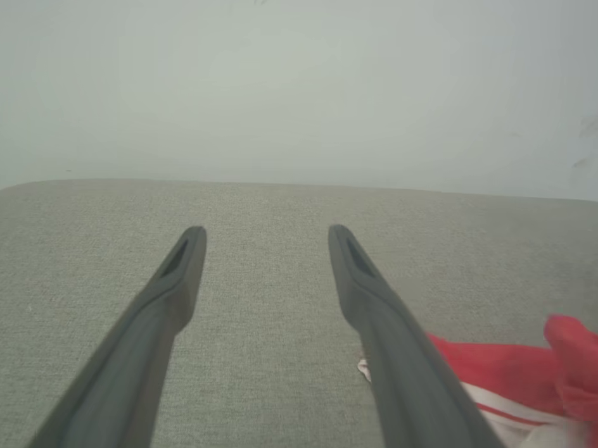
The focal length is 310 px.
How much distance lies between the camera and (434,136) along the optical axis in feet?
2.121

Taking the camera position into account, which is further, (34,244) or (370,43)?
(370,43)

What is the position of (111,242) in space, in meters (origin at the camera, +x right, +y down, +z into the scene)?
(-0.197, 0.019, 0.313)

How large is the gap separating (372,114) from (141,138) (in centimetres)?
45.1

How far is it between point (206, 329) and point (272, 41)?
47.9 centimetres

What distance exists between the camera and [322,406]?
20.6cm

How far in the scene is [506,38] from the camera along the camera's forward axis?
55.5cm

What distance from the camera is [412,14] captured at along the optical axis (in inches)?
20.27

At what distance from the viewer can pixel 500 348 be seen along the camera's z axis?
0.255 metres

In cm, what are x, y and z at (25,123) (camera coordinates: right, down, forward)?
(-52.1, -19.2, 53.6)

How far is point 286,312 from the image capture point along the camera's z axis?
0.261 meters

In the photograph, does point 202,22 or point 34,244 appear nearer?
point 34,244

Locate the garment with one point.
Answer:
(577, 369)

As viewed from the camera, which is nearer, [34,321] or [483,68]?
[34,321]

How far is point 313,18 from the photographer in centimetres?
50.0

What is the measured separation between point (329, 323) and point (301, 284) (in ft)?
0.154

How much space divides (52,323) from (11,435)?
8.1 cm

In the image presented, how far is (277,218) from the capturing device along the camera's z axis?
383 millimetres
